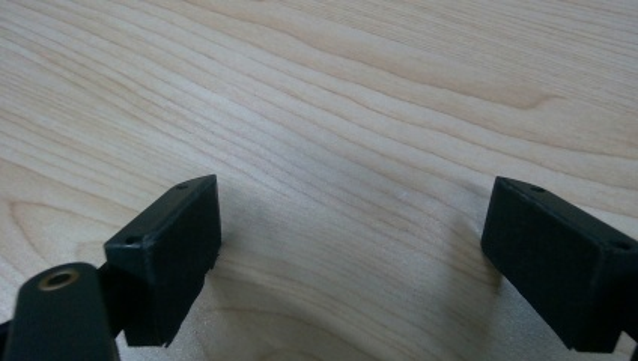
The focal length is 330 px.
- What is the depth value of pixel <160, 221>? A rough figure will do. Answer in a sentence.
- Pixel <160, 221> sits about 0.07 m away.
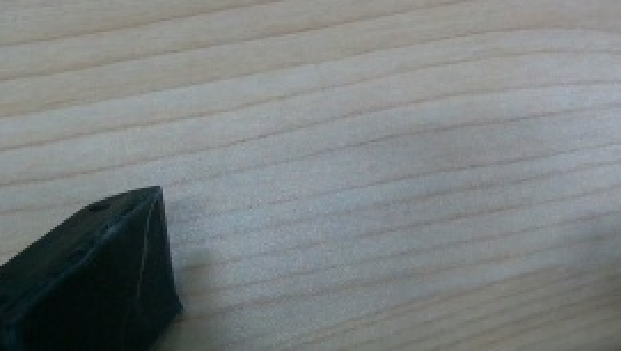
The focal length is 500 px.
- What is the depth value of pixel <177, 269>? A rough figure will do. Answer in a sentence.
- Pixel <177, 269> sits about 0.11 m away.
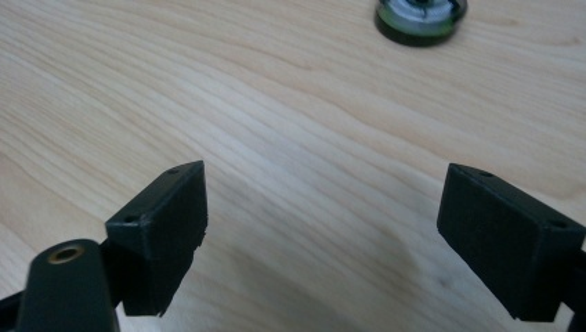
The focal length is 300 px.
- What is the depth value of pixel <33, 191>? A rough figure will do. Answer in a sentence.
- Pixel <33, 191> sits about 0.13 m away.
